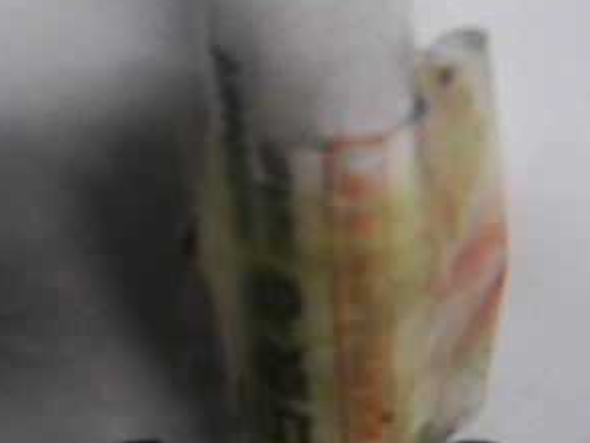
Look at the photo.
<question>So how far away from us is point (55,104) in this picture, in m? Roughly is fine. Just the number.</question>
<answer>0.09</answer>
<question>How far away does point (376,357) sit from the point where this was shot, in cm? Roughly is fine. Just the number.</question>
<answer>8</answer>
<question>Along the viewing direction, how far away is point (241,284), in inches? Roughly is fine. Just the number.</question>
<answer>3</answer>
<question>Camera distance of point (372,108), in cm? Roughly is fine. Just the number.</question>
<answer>7</answer>
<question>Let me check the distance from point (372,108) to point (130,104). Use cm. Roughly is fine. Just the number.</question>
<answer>3</answer>
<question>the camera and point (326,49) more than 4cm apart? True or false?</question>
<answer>True.</answer>
